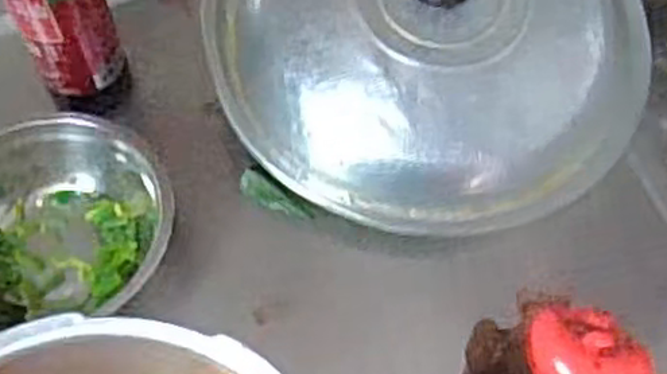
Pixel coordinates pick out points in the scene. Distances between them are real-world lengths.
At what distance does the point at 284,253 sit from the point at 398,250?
8.4cm

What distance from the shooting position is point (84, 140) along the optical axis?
0.62m

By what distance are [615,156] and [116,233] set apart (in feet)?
1.20

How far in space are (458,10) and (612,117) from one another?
0.14 m

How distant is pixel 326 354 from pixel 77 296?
0.18 metres

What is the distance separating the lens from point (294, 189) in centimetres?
66.5

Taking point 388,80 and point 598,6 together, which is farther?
point 598,6

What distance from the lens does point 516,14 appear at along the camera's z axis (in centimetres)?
66.7

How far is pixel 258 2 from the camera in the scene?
2.239ft

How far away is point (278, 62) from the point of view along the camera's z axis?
65.6 centimetres

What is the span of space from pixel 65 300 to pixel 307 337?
170mm

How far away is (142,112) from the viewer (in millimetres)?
724

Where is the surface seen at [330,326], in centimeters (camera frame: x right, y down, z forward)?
(-0.1, 10.1, 68.0)

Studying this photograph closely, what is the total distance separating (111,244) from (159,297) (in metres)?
0.07

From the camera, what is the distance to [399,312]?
0.68 meters

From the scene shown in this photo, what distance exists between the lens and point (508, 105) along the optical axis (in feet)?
2.16

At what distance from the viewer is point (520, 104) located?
659mm

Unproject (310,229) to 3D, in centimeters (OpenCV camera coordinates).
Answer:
(-1.7, 3.1, 69.0)

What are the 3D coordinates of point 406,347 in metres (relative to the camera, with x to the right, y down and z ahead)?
(0.053, 0.116, 0.674)
